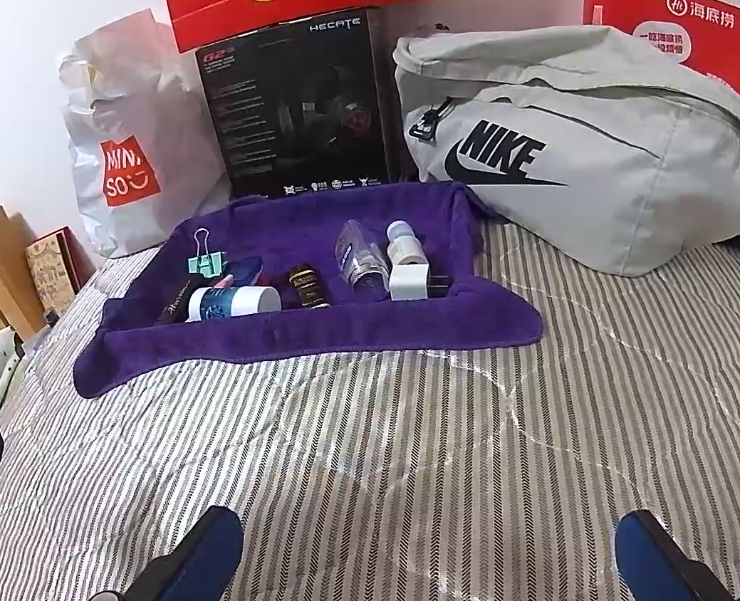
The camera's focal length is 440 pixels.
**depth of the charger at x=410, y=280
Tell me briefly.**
The charger at x=410, y=280 sits 329 mm from the camera.

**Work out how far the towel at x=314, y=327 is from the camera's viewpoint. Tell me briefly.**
Relative to the camera, the towel at x=314, y=327 sits at a depth of 307 mm.

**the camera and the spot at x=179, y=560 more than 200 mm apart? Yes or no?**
No

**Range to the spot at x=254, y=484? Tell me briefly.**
From the viewpoint of this photo, the spot at x=254, y=484 is 246 mm away.

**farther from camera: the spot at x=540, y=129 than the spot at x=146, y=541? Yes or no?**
Yes

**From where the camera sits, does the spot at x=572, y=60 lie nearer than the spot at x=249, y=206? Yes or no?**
Yes

